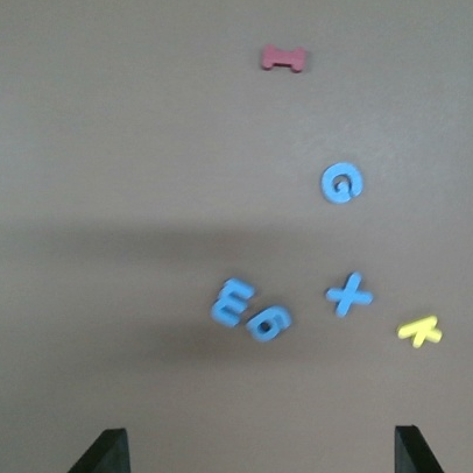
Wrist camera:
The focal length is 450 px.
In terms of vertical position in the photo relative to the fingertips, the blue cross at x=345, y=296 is further up.
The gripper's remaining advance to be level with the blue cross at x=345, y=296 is 22 centimeters.
